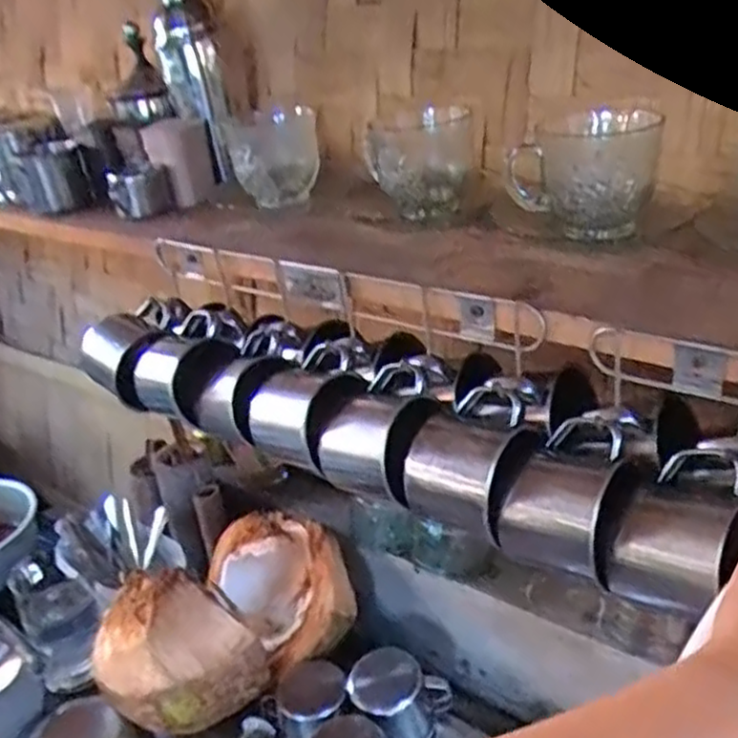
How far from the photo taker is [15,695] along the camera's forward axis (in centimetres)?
66.9

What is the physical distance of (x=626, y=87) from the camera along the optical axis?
565 millimetres

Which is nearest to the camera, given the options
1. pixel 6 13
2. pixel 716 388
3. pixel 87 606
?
pixel 716 388

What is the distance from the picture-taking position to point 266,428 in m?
0.524

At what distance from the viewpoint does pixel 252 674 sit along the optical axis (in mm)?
642

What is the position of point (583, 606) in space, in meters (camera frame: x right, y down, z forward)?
(0.187, 0.206, 0.647)

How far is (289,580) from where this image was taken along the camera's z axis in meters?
0.788

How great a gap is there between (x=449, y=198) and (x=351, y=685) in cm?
43.3

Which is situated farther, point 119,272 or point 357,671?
point 119,272

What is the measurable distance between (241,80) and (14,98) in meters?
0.501

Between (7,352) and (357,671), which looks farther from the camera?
(7,352)

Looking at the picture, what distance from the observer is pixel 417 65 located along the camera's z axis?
2.169 feet

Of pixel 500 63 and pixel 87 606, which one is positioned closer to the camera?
pixel 500 63

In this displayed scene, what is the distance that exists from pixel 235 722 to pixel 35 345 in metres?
0.912

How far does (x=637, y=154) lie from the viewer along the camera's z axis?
0.471m

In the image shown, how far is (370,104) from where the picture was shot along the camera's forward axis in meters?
0.702

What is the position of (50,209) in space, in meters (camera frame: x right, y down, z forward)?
(-0.333, -0.166, 0.781)

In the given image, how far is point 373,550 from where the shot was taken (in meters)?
0.749

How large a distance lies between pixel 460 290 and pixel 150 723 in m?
0.465

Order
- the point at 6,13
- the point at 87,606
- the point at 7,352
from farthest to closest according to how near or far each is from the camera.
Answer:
the point at 7,352
the point at 6,13
the point at 87,606

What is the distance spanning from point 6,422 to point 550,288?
116.6 centimetres

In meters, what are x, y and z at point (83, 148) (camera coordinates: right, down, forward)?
(-0.293, -0.226, 0.766)

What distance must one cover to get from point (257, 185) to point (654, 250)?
1.105ft
